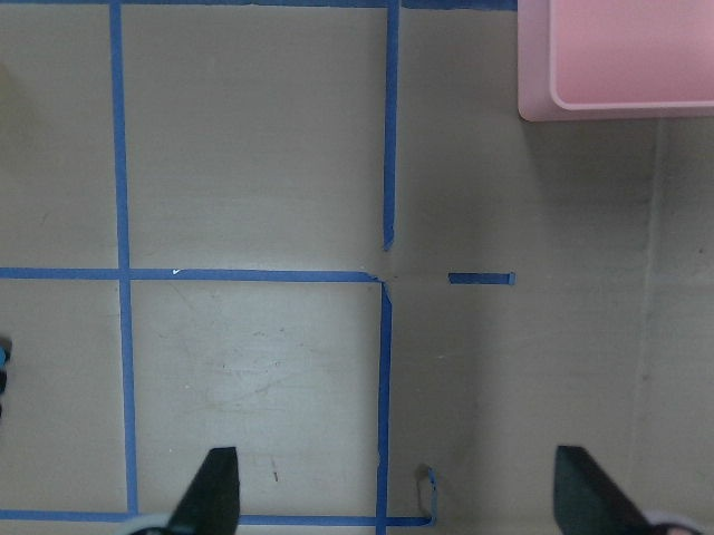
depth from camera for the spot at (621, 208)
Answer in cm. 46.8 cm
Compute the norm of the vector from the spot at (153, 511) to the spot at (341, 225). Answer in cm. 33.3 cm
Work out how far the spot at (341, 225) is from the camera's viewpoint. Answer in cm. 47.0 cm
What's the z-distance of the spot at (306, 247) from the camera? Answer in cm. 47.2 cm
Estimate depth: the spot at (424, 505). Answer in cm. 50.1 cm
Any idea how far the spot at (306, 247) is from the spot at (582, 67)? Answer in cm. 29.1 cm
